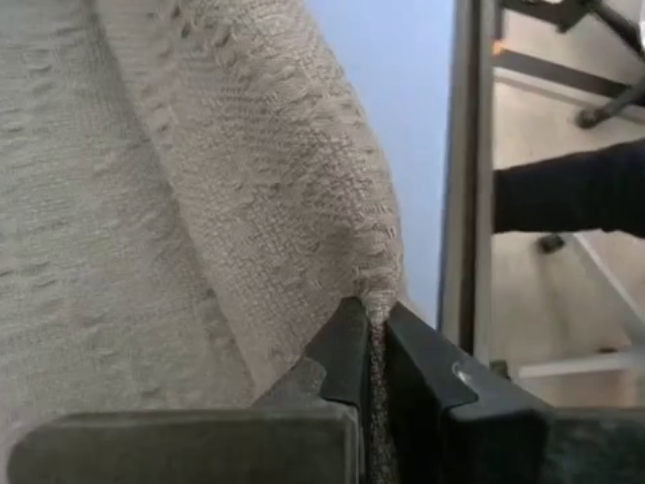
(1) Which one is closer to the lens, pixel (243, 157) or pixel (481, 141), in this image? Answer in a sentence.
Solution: Of pixel (243, 157) and pixel (481, 141), the camera is closer to pixel (243, 157).
